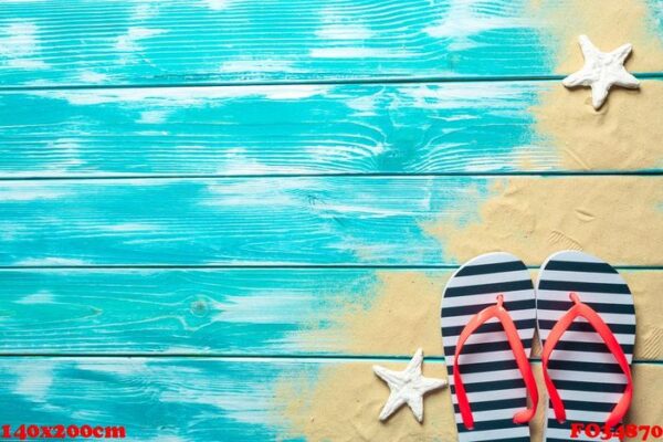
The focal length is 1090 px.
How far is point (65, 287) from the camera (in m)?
1.150
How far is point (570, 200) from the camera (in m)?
1.108
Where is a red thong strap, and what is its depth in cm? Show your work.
Location: (611, 347)
Endpoints: (570, 293), (610, 427)
Span in pixels = √((610 - 570)² + (427 - 293)²) = 140 px
Actual span ≈ 14.0 cm
Distance from the camera = focal length · actual span / span in pixels = 1090 · 14.0 / 140 = 109.0 cm
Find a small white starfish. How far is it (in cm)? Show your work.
Location: (601, 71)
Endpoints: (561, 82), (623, 66)
Span in pixels = √((623 - 561)² + (82 - 66)²) = 64 px
Actual span ≈ 6.4 cm
Distance from the camera = focal length · actual span / span in pixels = 1090 · 6.4 / 64 = 109.0 cm
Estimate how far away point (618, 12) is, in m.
1.100
